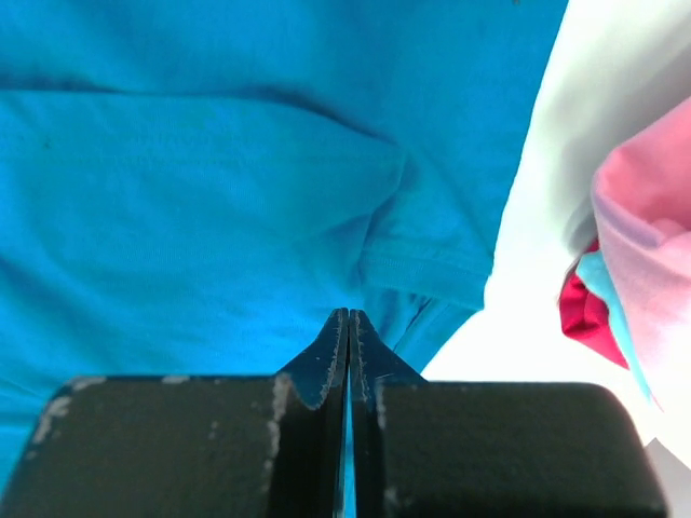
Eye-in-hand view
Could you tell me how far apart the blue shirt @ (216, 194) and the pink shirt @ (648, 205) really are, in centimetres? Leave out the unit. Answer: 14.1
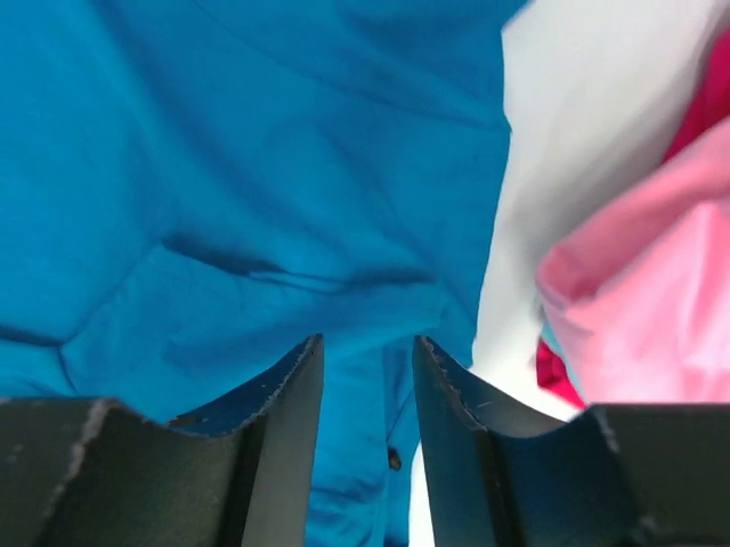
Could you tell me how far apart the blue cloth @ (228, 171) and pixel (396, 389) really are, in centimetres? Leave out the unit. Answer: 15.6
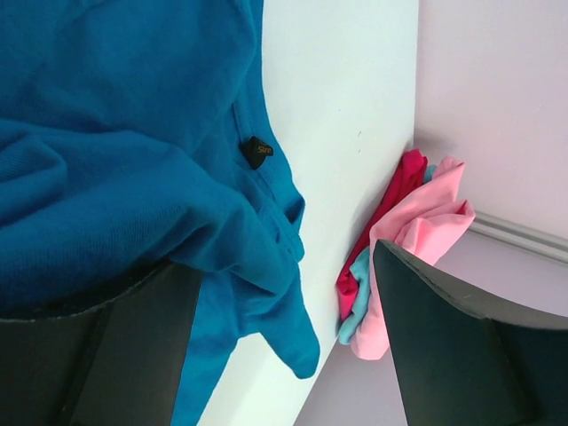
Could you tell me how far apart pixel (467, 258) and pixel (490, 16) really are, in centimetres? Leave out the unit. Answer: 38.7
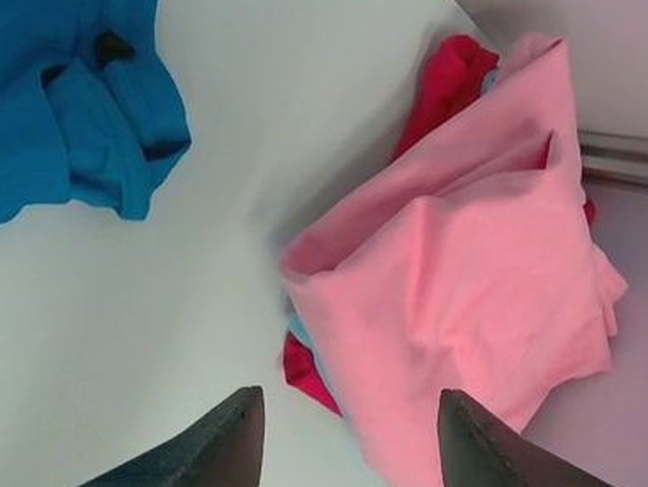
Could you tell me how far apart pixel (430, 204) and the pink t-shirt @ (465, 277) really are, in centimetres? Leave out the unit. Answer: 4.6
